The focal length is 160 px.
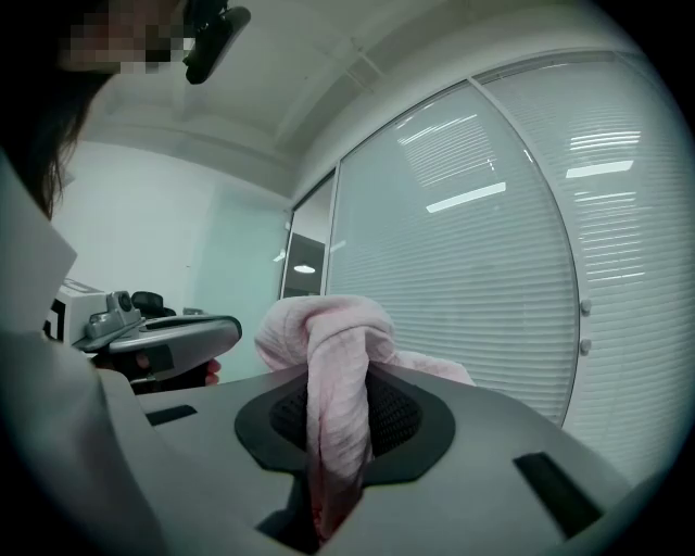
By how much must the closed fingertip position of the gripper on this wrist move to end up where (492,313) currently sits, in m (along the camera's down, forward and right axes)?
(0.049, 0.266, 0.415)

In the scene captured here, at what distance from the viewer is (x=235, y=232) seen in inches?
56.56

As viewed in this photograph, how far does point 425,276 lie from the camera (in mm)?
559

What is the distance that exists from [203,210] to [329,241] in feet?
4.467

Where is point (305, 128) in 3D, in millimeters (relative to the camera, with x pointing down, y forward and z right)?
(-1990, 1714, -572)

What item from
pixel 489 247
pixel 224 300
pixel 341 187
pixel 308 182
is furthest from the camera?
pixel 308 182

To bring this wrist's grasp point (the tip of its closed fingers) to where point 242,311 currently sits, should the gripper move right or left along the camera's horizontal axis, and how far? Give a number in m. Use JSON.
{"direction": "left", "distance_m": 1.037}

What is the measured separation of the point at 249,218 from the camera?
60.49 inches

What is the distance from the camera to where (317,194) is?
1.545m

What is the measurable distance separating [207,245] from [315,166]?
1367 millimetres

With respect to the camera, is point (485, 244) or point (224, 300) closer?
point (485, 244)

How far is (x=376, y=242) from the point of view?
768 mm

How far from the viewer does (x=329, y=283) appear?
98.7 cm

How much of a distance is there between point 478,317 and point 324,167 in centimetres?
166.9

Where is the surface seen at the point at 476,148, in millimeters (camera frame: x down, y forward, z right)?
(-505, 443, 498)

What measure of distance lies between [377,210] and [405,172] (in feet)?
0.778

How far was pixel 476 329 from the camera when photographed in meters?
0.398

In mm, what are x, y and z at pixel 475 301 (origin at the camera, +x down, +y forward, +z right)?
(72, 417, 378)

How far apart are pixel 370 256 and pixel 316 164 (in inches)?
57.76

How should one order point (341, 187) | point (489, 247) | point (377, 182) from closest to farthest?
point (489, 247), point (377, 182), point (341, 187)

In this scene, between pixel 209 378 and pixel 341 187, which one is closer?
pixel 209 378

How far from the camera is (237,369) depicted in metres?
1.328

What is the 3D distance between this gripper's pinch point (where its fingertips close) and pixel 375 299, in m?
0.621

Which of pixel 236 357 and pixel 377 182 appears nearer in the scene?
pixel 377 182

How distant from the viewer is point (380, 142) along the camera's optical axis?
0.879 m

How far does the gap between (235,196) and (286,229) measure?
2.223 ft

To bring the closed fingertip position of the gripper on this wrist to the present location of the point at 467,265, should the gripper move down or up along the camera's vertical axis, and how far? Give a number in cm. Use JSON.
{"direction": "up", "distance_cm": 9.0}
